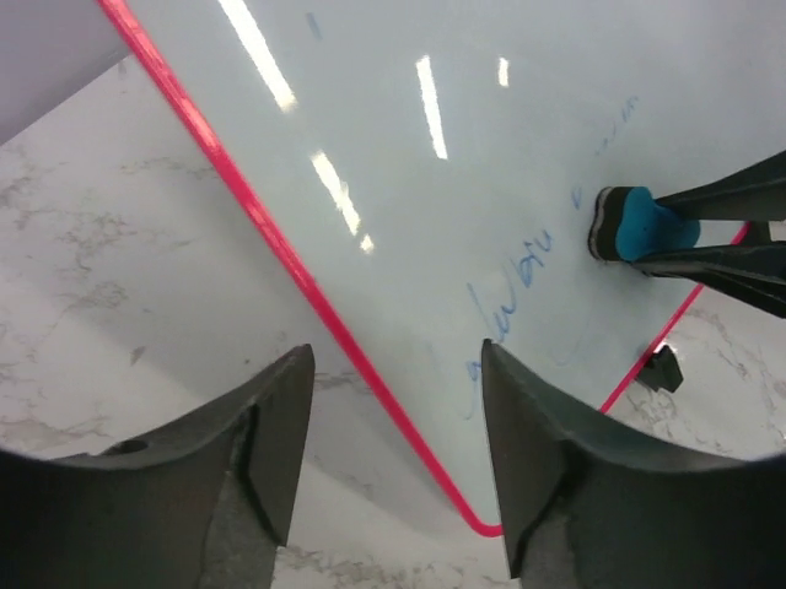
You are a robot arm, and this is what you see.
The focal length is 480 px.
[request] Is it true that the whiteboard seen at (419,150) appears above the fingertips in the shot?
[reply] yes
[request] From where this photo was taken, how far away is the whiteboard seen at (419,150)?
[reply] 19.2 centimeters
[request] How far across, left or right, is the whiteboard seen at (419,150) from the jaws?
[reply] 1.0 centimeters right
